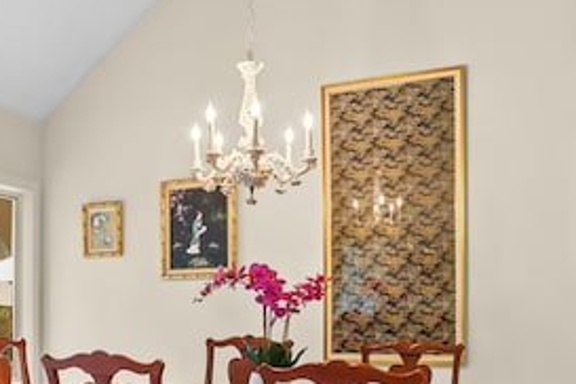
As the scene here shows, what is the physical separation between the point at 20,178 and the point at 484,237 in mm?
3010

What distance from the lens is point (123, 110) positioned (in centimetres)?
512

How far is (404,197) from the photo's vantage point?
173 inches

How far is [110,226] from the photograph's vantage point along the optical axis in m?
5.04

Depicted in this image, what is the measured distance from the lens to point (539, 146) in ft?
13.7

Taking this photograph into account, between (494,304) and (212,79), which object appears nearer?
(494,304)

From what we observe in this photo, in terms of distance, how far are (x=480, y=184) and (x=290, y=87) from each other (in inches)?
49.1

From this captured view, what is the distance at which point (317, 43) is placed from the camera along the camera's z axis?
184 inches

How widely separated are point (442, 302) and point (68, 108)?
287 centimetres

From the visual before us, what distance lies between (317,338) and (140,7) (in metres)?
2.48

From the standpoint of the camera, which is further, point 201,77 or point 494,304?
point 201,77

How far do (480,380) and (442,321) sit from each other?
365mm

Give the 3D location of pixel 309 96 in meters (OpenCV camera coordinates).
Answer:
(0.11, -0.56, 4.65)

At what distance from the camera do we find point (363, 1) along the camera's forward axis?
181 inches

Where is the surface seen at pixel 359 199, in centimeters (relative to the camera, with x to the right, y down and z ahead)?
(40, 5, 446)

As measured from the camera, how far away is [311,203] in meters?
4.58

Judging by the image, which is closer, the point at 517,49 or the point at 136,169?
the point at 517,49

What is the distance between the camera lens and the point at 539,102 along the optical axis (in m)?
4.20

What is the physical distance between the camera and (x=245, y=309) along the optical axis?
4.62m

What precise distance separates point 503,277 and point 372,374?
2.16 m

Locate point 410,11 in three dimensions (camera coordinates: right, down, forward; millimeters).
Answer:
(657, -991, 4491)
